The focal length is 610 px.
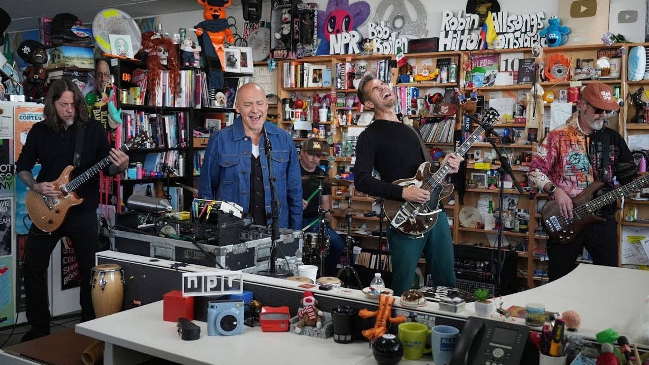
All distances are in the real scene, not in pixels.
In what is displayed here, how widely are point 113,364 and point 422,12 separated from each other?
4.95 m

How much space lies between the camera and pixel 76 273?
4.93 m

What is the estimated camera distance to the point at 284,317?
7.02ft

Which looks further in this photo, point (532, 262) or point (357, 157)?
point (532, 262)

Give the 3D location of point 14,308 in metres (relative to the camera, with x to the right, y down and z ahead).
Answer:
(-2.32, 0.94, 4.61)

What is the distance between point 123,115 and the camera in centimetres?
549

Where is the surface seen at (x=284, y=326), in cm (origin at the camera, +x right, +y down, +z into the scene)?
(-14, 50, 214)

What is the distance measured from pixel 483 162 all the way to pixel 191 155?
2.87m

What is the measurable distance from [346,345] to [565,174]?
2.61 meters

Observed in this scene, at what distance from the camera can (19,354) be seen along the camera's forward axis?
223 centimetres

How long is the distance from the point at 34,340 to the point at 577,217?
10.6 feet

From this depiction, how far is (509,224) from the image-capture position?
5.70m

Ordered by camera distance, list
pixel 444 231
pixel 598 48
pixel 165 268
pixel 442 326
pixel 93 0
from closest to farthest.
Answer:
pixel 442 326 → pixel 165 268 → pixel 444 231 → pixel 598 48 → pixel 93 0

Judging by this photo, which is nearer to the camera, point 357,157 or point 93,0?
point 357,157

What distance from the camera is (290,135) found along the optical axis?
3529 millimetres

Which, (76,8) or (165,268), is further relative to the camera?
(76,8)

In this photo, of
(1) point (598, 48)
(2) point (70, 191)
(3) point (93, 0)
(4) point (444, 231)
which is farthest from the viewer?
(3) point (93, 0)

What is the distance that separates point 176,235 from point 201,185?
75 centimetres

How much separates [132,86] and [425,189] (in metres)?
3.41

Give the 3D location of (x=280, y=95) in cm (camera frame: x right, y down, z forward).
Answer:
(-50, -99, 696)

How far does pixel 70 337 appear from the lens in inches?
96.1

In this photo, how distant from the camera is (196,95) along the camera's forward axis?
6187mm

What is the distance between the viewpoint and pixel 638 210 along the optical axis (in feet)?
17.0
